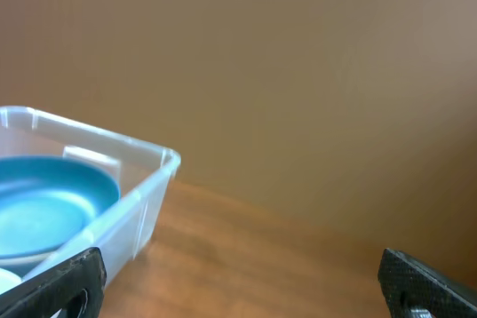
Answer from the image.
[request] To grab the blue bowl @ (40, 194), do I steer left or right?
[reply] left
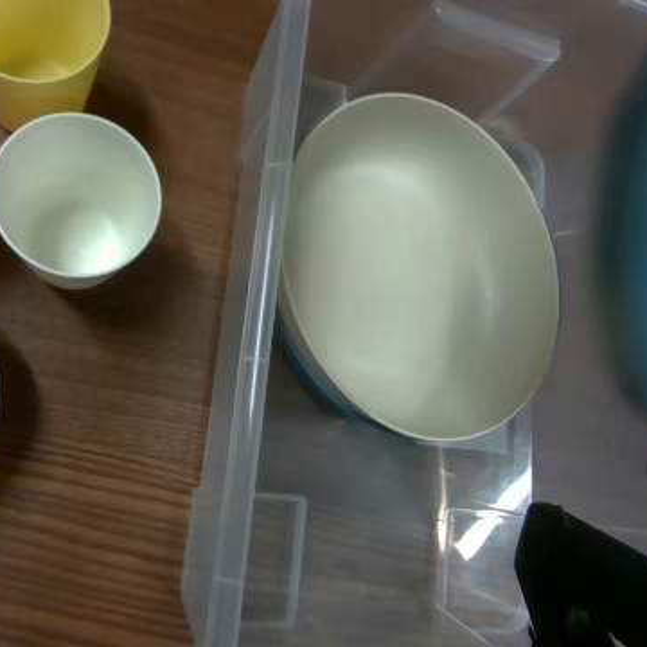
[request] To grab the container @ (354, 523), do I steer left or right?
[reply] right
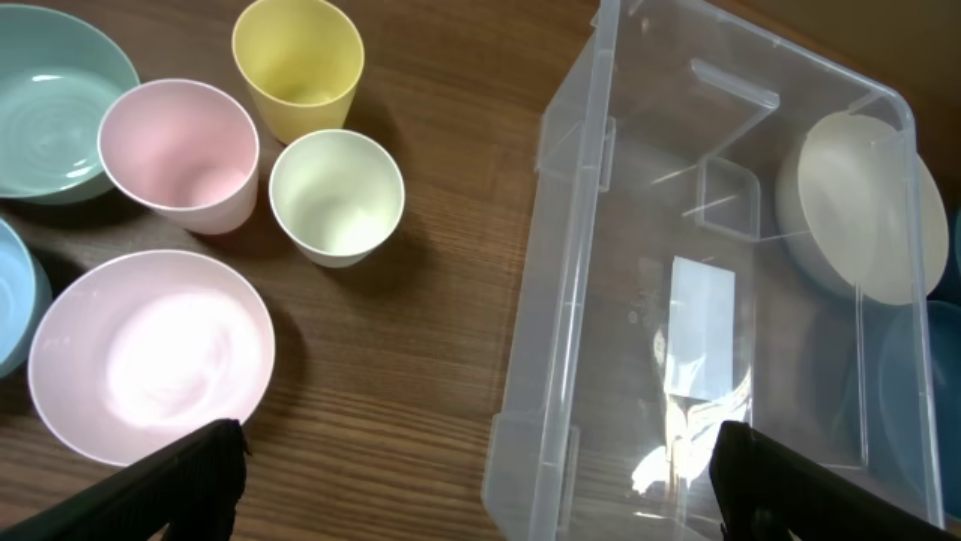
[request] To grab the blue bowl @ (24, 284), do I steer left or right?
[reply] left
